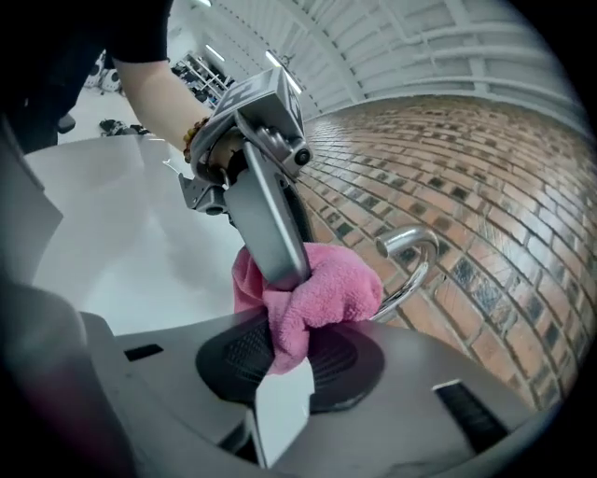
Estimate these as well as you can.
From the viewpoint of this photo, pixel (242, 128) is 3.7 in away.
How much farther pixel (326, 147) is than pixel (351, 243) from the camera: 20.8 in.
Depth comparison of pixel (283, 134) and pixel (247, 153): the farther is pixel (283, 134).
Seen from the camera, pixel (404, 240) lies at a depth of 4.5 in.
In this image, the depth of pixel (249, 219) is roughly 3.9 in.
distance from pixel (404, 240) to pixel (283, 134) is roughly 6.2 in
